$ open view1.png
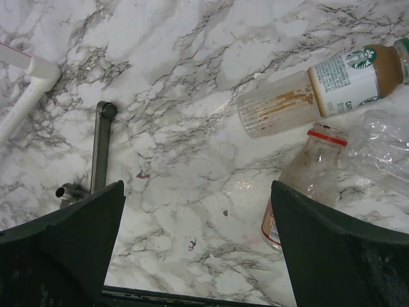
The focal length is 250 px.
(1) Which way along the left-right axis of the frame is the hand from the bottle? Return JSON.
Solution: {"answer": "left"}
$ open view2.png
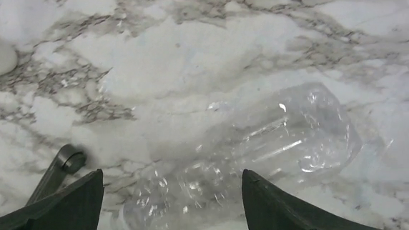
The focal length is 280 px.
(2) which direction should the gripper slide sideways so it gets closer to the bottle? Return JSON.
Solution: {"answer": "right"}
